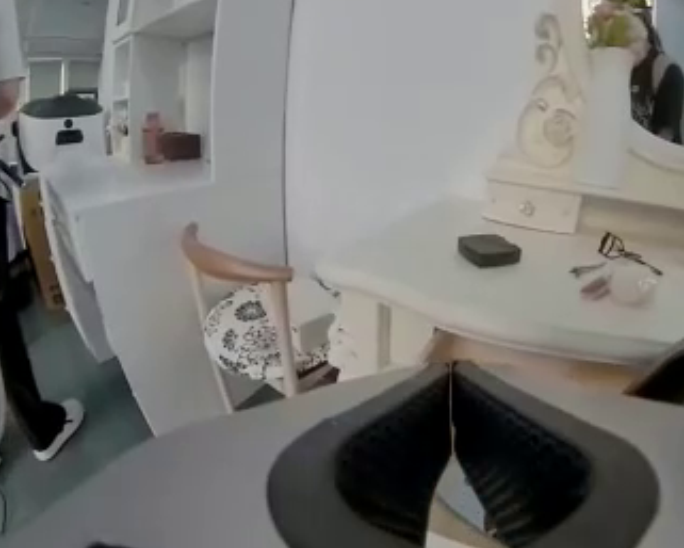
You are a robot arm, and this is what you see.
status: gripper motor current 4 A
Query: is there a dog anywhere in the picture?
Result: no, there's no dog
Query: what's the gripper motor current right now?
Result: the gripper motor current is 4 A.
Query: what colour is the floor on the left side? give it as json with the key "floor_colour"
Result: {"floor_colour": "grey-green"}
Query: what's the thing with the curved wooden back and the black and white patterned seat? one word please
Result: chair
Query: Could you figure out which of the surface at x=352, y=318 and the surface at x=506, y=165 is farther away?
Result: The surface at x=506, y=165.
